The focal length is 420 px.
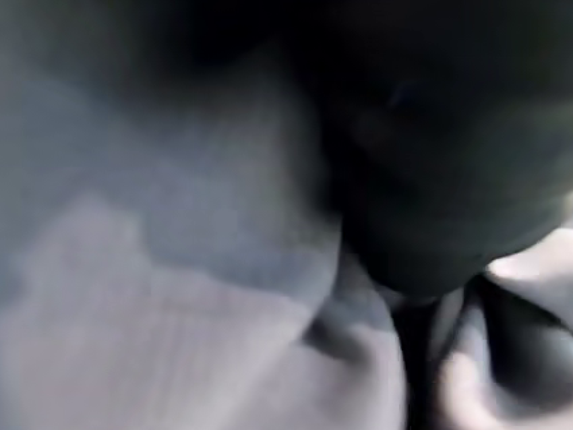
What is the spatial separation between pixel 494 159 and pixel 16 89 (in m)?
0.068

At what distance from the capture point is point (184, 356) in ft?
0.177

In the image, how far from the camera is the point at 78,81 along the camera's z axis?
0.063 meters

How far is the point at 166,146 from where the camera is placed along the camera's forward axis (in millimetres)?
64

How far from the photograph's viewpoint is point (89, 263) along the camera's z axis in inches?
2.12

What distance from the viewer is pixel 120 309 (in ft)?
0.175

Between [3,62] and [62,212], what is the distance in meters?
0.023

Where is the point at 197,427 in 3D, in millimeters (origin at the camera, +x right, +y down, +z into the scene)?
(-11, 27, 51)

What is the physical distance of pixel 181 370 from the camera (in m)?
0.053

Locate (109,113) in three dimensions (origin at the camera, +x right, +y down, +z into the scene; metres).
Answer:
(-0.025, -0.014, 0.063)

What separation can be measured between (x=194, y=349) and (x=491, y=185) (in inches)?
1.97

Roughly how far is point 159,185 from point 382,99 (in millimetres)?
35

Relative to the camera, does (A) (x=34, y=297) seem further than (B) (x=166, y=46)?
No

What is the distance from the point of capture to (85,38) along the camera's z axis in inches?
2.59

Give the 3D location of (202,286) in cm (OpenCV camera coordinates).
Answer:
(-1.2, 1.0, 6.0)

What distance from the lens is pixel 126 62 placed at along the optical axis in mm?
67

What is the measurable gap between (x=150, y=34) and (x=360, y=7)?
3.3cm

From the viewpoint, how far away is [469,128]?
2.44 inches

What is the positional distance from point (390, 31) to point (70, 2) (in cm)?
4.7
